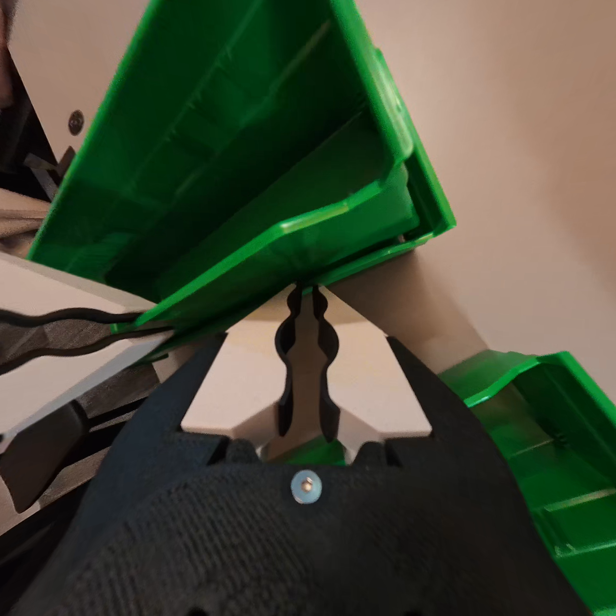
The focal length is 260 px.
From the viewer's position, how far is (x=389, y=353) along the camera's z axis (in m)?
0.09

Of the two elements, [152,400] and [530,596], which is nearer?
[530,596]

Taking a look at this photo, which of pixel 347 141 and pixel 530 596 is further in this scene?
pixel 347 141

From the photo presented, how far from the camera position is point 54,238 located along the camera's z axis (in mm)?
167

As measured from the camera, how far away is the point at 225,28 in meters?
0.10

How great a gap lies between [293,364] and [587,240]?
0.838ft

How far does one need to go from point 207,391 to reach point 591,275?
0.863ft

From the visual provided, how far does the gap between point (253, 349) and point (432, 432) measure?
2.25 inches

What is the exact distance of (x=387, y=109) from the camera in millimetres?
63

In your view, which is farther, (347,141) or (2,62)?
(2,62)

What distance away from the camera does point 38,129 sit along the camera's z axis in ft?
1.61

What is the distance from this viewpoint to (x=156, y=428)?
0.06 m

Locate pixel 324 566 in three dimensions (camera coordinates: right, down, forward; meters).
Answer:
(0.003, 0.041, 0.041)

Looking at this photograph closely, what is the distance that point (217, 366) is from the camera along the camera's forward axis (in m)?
0.08

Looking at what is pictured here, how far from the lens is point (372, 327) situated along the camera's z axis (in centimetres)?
9.9

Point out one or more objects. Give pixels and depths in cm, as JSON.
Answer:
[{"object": "bin", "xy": [216, 149], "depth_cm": 15.4}]

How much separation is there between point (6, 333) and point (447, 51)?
2.75 metres

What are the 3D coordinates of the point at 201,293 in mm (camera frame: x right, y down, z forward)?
(-41, -6, 101)
